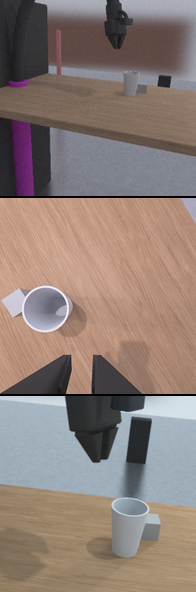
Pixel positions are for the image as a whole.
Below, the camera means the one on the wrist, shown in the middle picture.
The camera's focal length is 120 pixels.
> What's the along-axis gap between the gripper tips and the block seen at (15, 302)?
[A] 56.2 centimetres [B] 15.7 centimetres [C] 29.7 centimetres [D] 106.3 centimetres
B
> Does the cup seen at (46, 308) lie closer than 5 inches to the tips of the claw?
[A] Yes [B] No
B
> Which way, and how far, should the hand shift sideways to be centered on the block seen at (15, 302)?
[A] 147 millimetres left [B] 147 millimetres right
A
